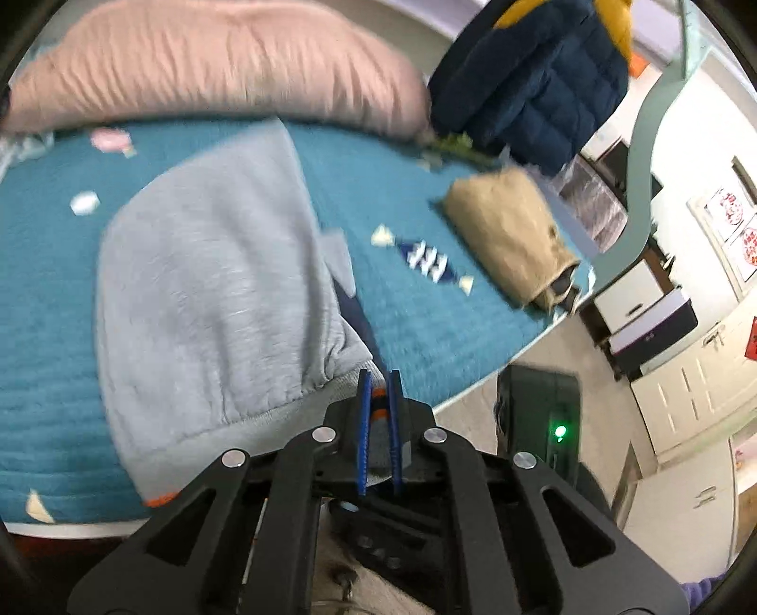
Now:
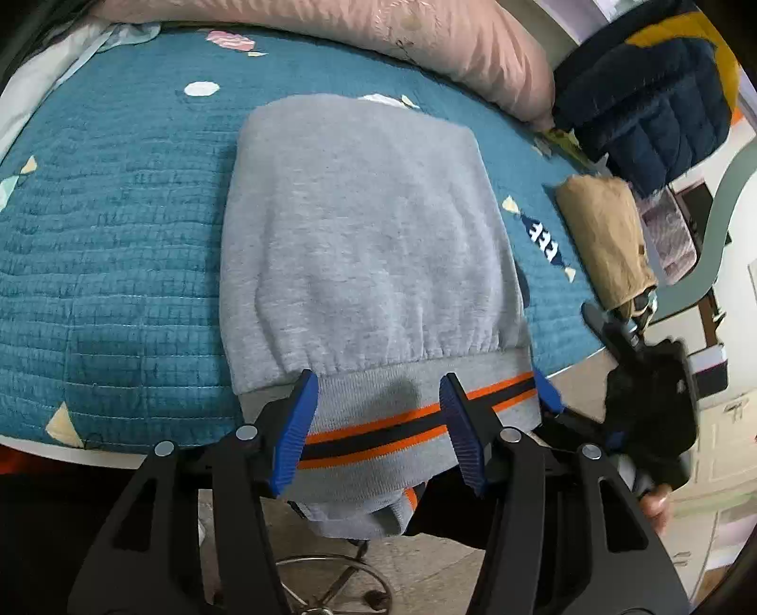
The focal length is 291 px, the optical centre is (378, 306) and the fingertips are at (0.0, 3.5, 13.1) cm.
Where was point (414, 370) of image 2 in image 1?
[217, 436]
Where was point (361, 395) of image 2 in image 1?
[177, 467]
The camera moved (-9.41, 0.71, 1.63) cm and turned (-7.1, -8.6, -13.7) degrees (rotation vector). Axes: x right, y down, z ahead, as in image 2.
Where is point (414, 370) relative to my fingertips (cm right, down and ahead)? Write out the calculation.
Match in image 1: (217, 436)
Lens distortion: too large to triangulate
Estimated depth ≈ 14.1 cm
Right of the camera = (x − centre x) × depth / focal length = (414 − 378) × 14.1 / 291 = 1.7 cm
Down from the camera = (y − centre y) × depth / focal length = (370 − 306) × 14.1 / 291 = 3.1 cm
Offset = (right, down, depth) − fingertips = (1.7, 3.1, 14.1) − (0.0, 3.5, 13.1) = (1.7, -0.4, 1.0) cm
Is that point where the fingertips would close? maybe
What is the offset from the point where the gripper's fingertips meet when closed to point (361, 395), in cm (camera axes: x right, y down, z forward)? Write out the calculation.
Match in image 1: (177, 467)
Lens distortion: too large to triangulate
Estimated depth ≈ 13.1 cm
Right of the camera ≈ -0.8 cm
Down from the camera ≈ 4.2 cm
Offset = (right, down, depth) − fingertips = (-0.8, 4.2, 13.1) − (0.0, 3.5, 13.1) = (-0.8, 0.7, 0.0) cm
Is that point where the fingertips would close? yes
